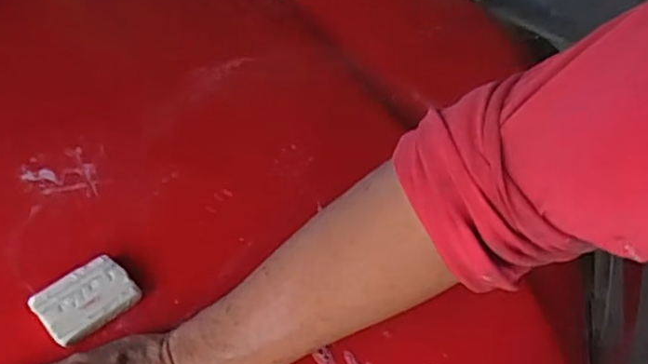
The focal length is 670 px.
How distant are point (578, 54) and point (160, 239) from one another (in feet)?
1.167

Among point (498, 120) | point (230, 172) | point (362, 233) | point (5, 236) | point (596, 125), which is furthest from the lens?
point (230, 172)

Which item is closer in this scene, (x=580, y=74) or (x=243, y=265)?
(x=580, y=74)

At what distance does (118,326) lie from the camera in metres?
0.493

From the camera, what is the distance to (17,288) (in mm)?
500

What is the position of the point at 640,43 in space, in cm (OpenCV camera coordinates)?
(12.8, -5.6, 28.3)

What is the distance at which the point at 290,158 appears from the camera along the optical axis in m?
0.623

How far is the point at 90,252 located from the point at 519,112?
35.7 centimetres

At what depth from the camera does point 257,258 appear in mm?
546

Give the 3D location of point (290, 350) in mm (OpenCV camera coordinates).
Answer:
(-20, 102, 401)

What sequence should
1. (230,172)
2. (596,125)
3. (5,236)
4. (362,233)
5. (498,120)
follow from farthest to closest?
(230,172), (5,236), (362,233), (498,120), (596,125)

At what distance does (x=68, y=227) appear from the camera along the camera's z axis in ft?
1.774

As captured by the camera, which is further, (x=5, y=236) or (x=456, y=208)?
(x=5, y=236)

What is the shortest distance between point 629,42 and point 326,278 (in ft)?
0.625

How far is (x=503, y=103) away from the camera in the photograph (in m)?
0.328

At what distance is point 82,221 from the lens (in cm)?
54.8

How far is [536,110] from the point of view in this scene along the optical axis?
31.1 cm

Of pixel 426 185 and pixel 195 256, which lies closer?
pixel 426 185

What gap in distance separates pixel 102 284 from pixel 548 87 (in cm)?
34.7

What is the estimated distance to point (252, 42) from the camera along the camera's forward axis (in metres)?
0.944

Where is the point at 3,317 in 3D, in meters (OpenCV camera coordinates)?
(-0.240, 0.102, 0.484)

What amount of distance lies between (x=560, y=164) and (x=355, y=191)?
115 mm

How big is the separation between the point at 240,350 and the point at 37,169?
0.297 metres
